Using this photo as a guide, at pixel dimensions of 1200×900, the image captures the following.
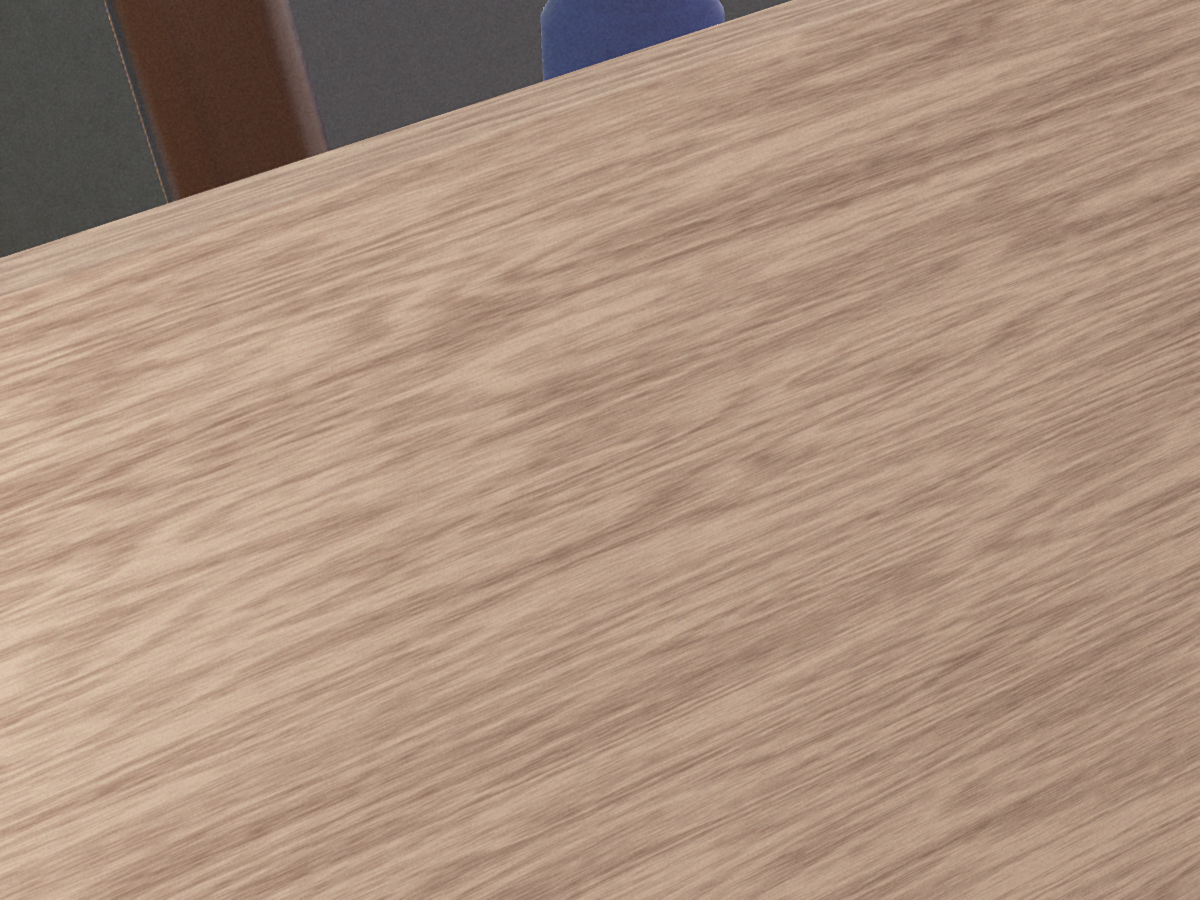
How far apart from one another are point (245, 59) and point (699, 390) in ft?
0.991

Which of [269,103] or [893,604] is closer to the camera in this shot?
[893,604]

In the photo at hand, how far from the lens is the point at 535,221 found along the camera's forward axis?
97.8cm

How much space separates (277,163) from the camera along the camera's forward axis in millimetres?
1291

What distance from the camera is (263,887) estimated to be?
1.003 metres

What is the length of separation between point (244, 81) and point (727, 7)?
5.410 ft

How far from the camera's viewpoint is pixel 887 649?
3.733 ft

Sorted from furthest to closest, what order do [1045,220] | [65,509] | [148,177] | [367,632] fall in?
[148,177], [1045,220], [367,632], [65,509]

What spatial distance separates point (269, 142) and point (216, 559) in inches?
14.42

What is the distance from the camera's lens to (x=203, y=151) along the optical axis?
1.284 m

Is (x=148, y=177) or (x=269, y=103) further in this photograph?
(x=148, y=177)

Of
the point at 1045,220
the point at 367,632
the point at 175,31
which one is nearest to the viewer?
the point at 367,632

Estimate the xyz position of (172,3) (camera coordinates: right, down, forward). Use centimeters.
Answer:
(-15.0, -15.7, 125.5)

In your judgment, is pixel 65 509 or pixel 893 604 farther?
pixel 893 604

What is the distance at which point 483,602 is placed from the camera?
3.337 ft

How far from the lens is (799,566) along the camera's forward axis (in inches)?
43.19

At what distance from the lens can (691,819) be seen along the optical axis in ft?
3.633

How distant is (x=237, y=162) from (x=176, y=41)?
5.1 cm

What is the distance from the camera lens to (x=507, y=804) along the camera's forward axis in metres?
1.053

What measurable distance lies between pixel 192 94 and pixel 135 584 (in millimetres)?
375

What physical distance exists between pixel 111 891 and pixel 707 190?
25.7cm

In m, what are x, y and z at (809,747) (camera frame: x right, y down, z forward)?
(0.066, 0.094, 1.131)

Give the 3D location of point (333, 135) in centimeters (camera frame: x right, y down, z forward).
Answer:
(-20.0, -23.6, 268.3)
